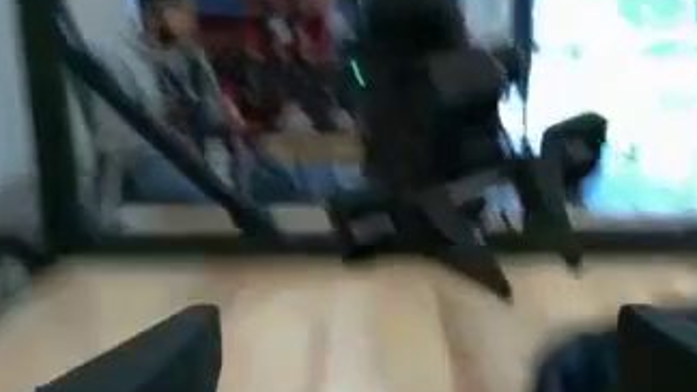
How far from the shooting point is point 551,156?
1.399 feet

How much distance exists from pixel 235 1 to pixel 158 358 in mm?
2791

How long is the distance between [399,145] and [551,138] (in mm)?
95

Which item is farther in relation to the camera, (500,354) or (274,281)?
(274,281)

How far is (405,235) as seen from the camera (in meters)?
0.442

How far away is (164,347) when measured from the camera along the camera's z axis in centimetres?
8.7

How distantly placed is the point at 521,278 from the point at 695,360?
1.984 ft

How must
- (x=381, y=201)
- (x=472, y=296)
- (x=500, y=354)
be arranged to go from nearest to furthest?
(x=381, y=201) < (x=500, y=354) < (x=472, y=296)

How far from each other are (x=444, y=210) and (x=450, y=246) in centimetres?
2.3

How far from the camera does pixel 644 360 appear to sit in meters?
0.096

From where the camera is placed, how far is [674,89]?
3661 mm

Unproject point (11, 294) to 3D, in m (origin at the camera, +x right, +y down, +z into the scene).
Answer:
(-0.317, 0.093, 0.665)

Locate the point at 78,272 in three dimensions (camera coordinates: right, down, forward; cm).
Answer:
(-27.4, 7.8, 71.7)

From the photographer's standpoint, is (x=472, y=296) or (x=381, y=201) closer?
(x=381, y=201)

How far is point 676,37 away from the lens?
3593 millimetres

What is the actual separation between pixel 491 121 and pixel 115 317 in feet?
1.223

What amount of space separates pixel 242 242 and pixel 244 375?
0.908ft

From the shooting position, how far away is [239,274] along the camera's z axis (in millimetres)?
699

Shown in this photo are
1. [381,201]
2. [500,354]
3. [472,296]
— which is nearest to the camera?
[381,201]

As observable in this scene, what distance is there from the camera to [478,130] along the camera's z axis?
1.412ft

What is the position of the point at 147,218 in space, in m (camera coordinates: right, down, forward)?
(-0.221, 0.025, 0.778)

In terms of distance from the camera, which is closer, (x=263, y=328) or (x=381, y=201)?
(x=381, y=201)

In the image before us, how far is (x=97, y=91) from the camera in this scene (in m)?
0.719
